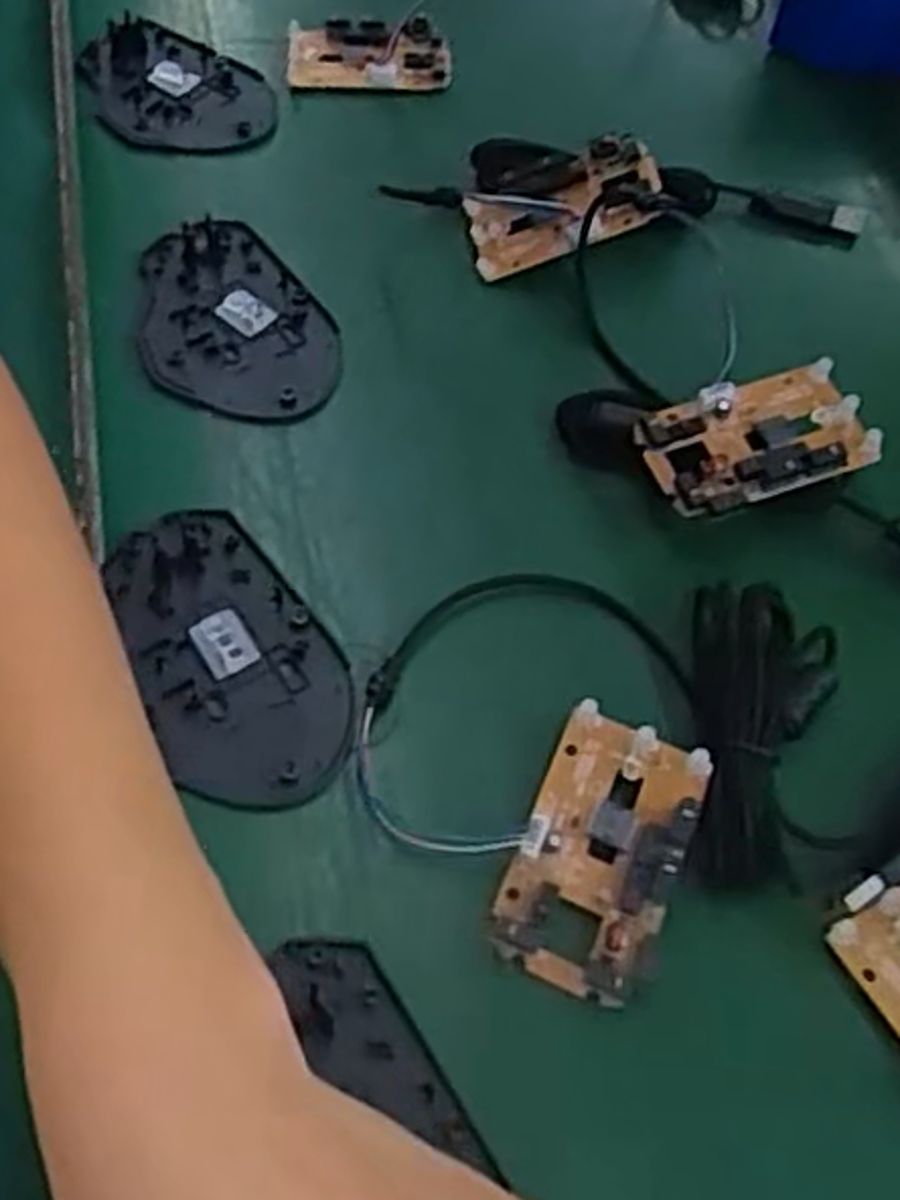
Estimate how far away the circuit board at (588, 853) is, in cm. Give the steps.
Edges: (653, 728), (548, 987)
Physical size ~ 8.2 cm
Size in the image = sqrt((653 - 548)**2 + (987 - 728)**2) = 279 px
Focal length ~ 1240 px
Distance from the camera = focal length * physical size / size in the image = 1240 * 8.2 / 279 = 36.4 cm
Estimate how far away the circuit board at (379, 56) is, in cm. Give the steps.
Edges: (286, 56), (452, 57)
Physical size ~ 8.1 cm
Size in the image = sqrt((452 - 286)**2 + (57 - 56)**2) = 166 px
Distance from the camera = focal length * physical size / size in the image = 1240 * 8.1 / 166 = 60.5 cm
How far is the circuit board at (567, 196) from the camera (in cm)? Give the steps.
Edges: (463, 217), (661, 188)
Physical size ~ 8.3 cm
Size in the image = sqrt((661 - 463)**2 + (217 - 188)**2) = 200 px
Distance from the camera = focal length * physical size / size in the image = 1240 * 8.3 / 200 = 51.5 cm
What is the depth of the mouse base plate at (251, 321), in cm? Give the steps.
Edges: (239, 222), (239, 424)
Physical size ~ 8.1 cm
Size in the image = 424 - 222 = 202 px
Distance from the camera = focal length * physical size / size in the image = 1240 * 8.1 / 202 = 49.7 cm
